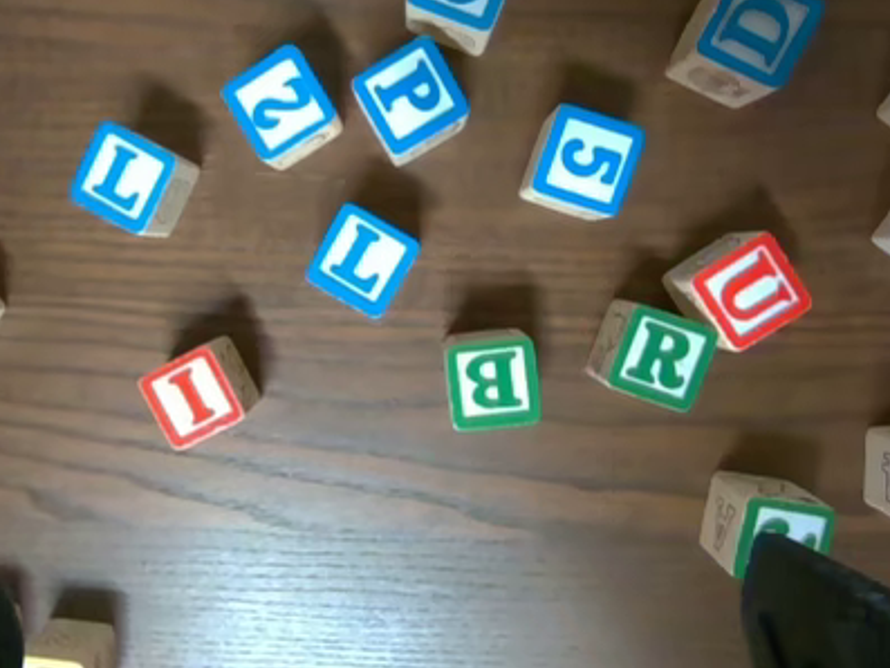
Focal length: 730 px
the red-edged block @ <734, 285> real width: 34 millimeters
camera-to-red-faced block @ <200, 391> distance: 259 millimeters
